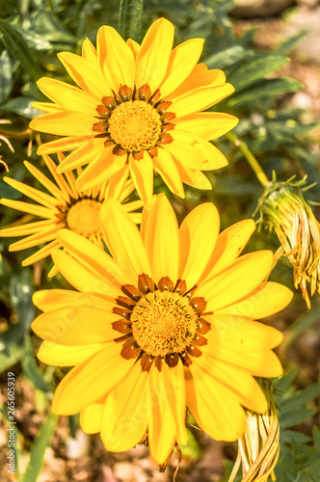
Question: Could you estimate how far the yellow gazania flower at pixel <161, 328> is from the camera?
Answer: 210mm

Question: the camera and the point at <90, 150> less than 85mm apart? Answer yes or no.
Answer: no

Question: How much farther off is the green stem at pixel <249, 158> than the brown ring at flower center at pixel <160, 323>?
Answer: 37mm

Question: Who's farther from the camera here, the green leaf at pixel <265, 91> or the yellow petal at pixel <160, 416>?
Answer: the green leaf

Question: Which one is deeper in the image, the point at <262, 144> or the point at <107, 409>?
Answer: the point at <262, 144>

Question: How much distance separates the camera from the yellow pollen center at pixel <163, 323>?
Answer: 211mm

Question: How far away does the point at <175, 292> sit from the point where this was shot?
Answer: 213mm

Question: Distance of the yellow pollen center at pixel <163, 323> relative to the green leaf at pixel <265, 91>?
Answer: 110mm

